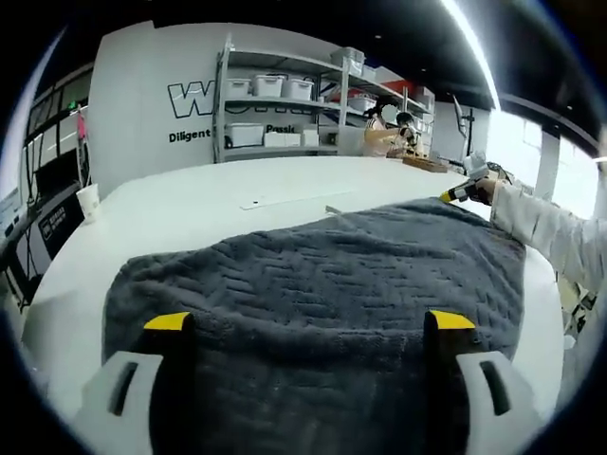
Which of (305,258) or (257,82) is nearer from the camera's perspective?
(305,258)

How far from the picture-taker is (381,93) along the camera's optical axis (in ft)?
9.278

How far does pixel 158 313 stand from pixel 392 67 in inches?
199.40

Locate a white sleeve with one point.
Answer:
(550, 227)

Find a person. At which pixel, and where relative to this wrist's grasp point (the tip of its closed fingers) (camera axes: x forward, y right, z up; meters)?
[384, 133], offset (1.258, 0.614, 0.798)

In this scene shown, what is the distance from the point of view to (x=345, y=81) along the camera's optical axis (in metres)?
2.068

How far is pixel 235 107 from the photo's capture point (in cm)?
211.3

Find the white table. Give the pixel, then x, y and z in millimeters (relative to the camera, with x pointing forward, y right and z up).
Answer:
(228, 204), at (375, -157, 46)

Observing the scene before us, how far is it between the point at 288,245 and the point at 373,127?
1553 mm

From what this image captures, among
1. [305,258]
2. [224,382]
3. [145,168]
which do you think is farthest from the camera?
[145,168]

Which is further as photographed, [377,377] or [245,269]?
[245,269]

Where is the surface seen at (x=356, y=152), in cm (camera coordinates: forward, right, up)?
(181.6, 47.4, 73.3)

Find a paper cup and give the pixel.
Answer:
(88,201)

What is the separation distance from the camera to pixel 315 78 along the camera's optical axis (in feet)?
8.051

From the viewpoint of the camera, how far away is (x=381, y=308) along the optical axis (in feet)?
0.529

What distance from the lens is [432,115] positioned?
11.958 ft

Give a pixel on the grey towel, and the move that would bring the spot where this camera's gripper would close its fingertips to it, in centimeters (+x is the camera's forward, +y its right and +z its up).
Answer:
(322, 284), offset (6.3, 1.8, -0.5)

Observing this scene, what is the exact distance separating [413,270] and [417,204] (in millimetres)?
265

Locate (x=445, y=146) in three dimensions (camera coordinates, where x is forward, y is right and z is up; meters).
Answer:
(4.358, 3.908, 2.298)

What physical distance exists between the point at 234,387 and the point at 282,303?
0.275 ft

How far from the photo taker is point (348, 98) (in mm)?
2724

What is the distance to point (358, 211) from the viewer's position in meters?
0.359
